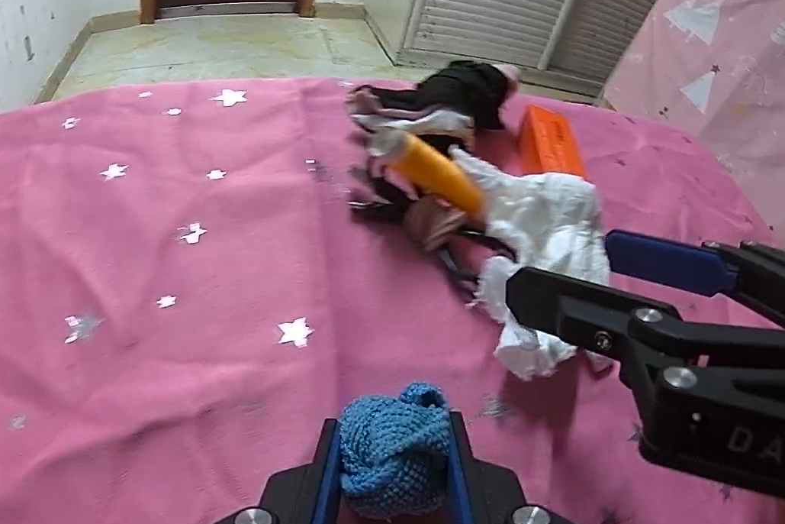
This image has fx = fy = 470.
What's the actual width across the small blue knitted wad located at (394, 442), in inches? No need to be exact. 1 inch wide.
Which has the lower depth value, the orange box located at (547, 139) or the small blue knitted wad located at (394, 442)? The small blue knitted wad, it seems.
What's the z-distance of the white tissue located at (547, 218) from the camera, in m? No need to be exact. Depth: 0.16 metres.
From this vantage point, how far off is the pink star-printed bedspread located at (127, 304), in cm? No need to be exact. That's 14 centimetres.
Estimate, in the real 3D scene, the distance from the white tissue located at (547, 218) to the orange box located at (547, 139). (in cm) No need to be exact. About 8 centimetres.
